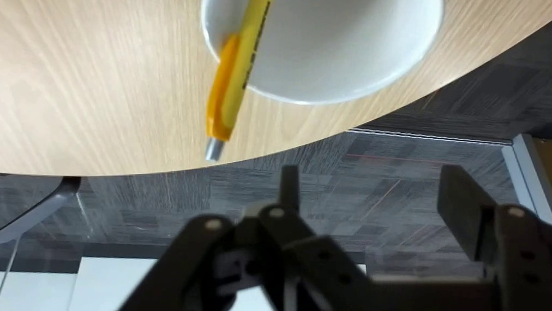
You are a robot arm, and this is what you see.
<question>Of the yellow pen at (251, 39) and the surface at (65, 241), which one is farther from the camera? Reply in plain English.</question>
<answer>Of the surface at (65, 241) and the yellow pen at (251, 39), the one sitting further away is the surface at (65, 241).</answer>
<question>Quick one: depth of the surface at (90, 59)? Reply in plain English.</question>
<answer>The z-distance from the camera to the surface at (90, 59) is 29.9 centimeters.</answer>
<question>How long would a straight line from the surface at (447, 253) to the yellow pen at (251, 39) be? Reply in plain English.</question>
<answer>The surface at (447, 253) and the yellow pen at (251, 39) are 340.0 centimeters apart.</answer>
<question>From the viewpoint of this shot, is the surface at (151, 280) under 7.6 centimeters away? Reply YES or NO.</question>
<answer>NO</answer>
